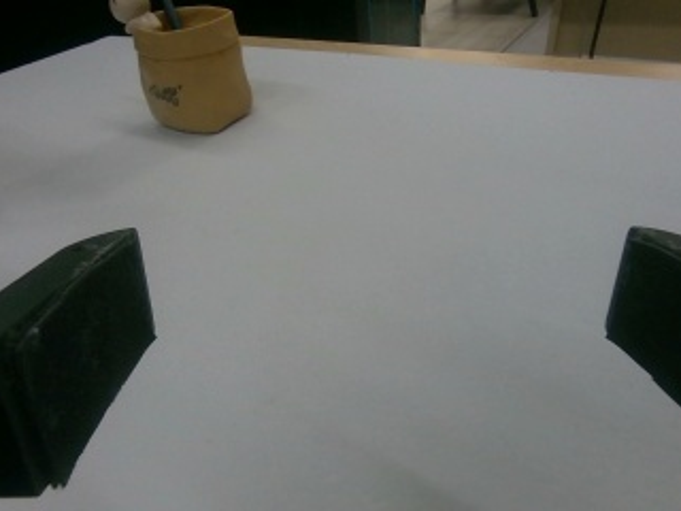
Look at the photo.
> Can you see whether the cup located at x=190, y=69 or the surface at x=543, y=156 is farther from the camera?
the cup located at x=190, y=69
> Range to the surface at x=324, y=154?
0.318 m
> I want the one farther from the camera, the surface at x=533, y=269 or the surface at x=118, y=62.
the surface at x=118, y=62
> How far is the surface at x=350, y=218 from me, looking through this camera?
0.256 m
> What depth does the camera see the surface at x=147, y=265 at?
0.244 m
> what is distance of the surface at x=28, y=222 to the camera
0.291 m
